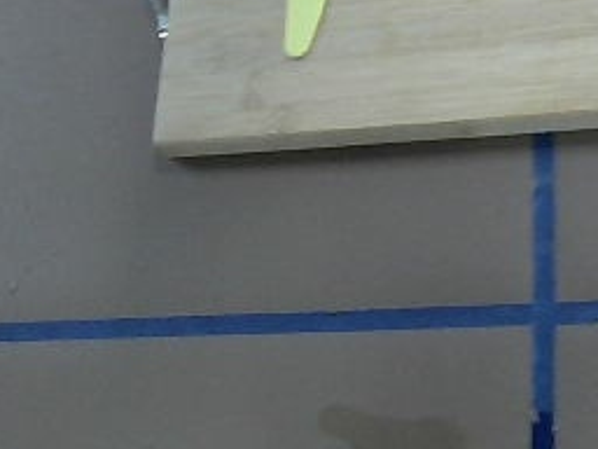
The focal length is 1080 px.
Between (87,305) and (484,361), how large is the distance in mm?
201

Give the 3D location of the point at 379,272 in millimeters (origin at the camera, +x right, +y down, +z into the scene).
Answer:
(37, 22, 489)

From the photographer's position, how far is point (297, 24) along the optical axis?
527mm

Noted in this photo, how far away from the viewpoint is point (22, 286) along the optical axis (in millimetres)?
556

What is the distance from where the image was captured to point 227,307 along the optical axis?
51.1 centimetres

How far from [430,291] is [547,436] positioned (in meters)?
0.08

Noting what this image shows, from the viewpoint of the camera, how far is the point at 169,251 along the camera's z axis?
533 mm

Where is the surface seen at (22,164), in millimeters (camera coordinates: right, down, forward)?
(-143, -30, 582)

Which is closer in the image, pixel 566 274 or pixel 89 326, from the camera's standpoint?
pixel 566 274

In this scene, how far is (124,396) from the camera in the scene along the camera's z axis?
51.4cm

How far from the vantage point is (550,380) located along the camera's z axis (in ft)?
1.46

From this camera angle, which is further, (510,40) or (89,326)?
(89,326)

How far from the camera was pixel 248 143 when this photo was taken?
1.710ft

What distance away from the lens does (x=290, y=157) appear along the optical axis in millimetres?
526

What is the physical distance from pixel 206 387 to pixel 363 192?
0.379ft

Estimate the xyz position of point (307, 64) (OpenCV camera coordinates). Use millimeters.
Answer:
(4, -75, 520)

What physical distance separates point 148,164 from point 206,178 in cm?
3.4

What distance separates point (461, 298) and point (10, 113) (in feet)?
0.89

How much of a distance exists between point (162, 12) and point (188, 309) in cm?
16.0

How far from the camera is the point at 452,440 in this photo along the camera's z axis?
0.45m
